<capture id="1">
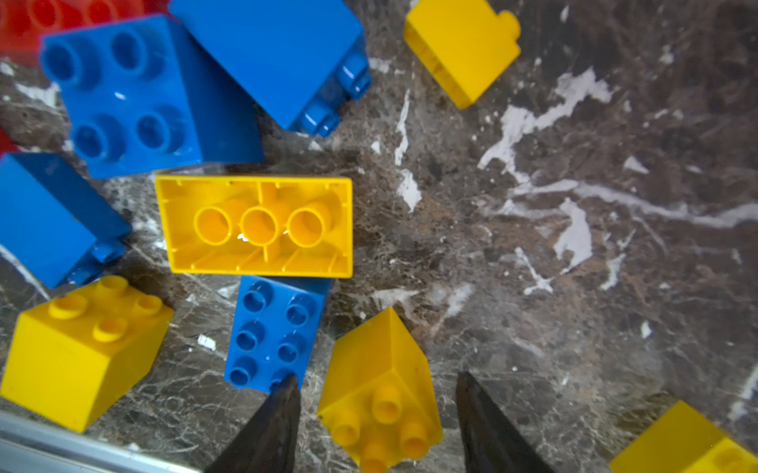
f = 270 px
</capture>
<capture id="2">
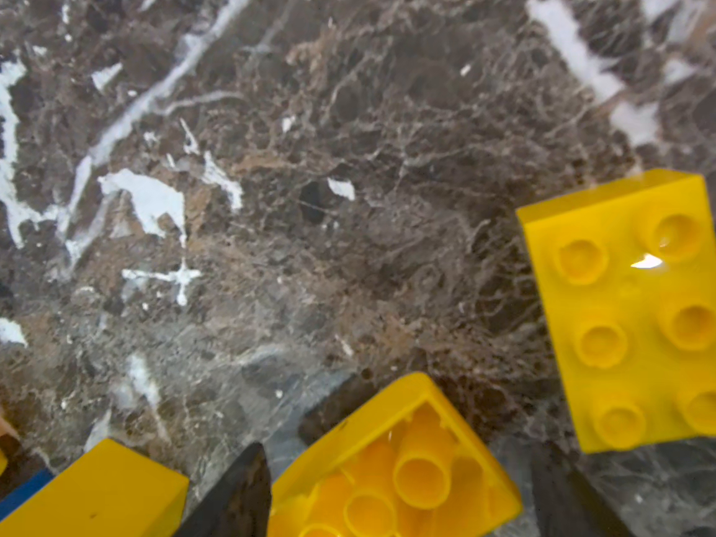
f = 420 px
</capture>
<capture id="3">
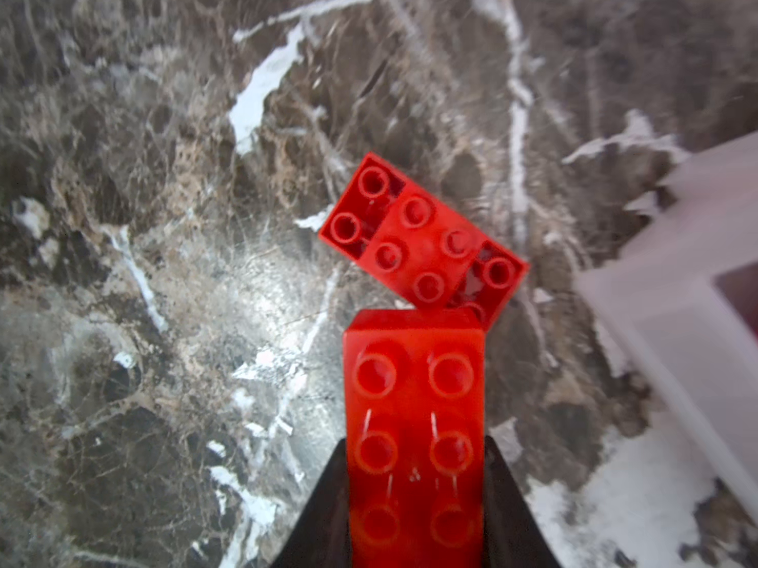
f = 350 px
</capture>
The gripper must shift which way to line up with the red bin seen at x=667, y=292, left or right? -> right
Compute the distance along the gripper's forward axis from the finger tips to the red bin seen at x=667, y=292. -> around 1.2 cm
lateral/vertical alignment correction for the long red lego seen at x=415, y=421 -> right by 0.1 cm / up by 2.5 cm
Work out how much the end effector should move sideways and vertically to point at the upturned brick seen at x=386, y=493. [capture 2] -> left by 0.3 cm / down by 0.9 cm
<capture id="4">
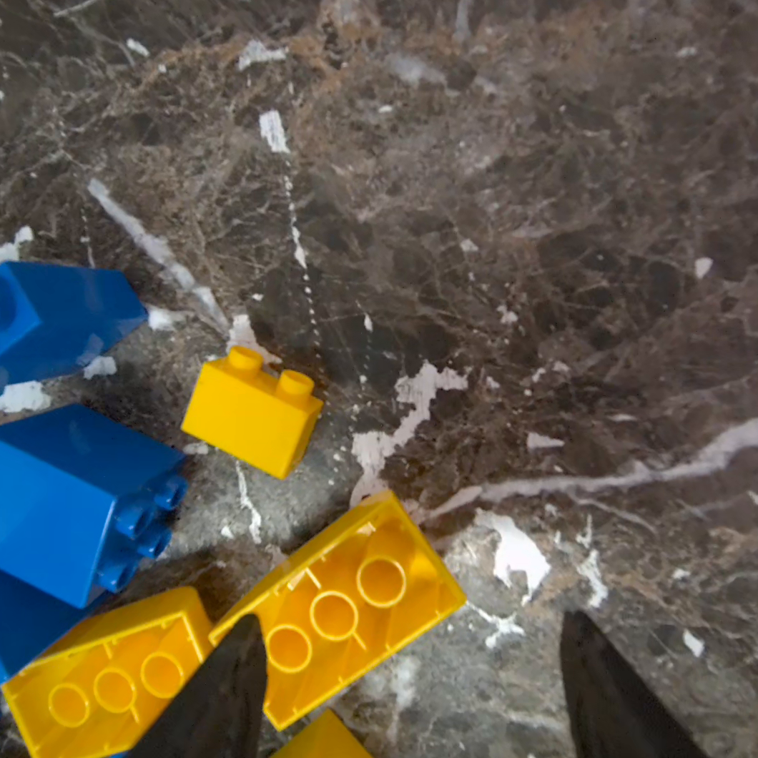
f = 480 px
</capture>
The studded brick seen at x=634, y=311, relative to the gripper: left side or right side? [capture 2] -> right
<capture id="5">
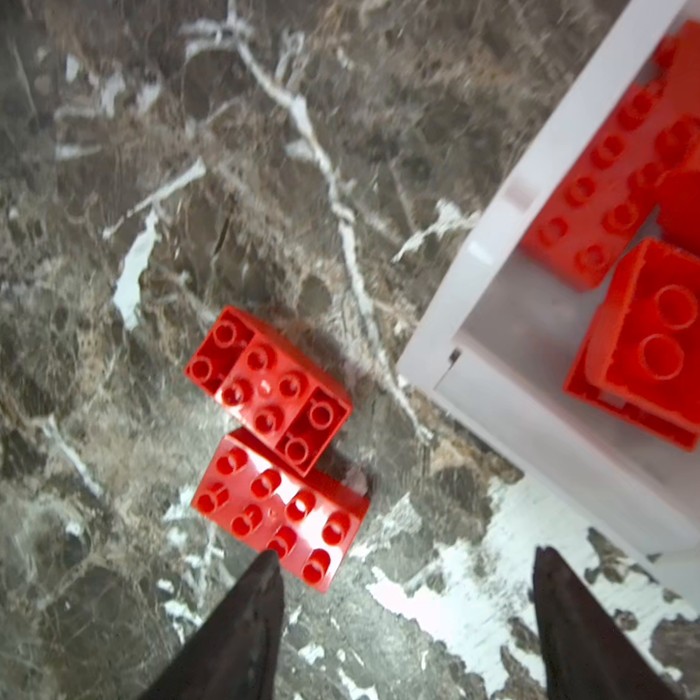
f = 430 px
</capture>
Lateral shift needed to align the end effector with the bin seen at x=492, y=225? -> right by 2.0 cm
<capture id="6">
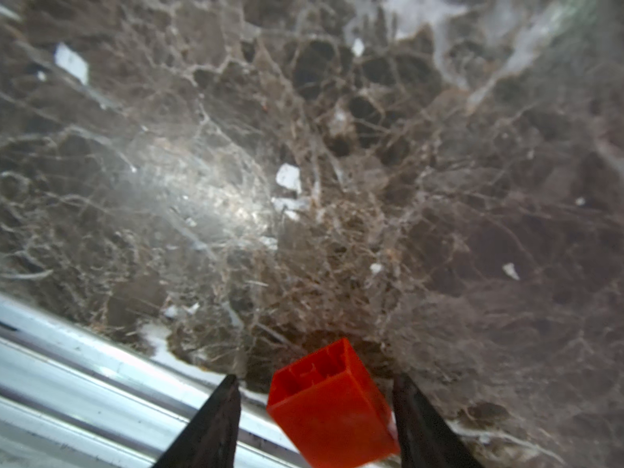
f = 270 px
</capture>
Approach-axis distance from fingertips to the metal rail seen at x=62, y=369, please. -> around 0.9 cm
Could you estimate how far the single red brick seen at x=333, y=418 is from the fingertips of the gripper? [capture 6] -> around 1.1 cm
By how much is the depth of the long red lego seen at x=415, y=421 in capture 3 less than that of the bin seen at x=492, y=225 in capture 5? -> 2.5 cm
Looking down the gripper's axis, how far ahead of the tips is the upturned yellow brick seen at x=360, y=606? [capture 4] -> around 2.7 cm
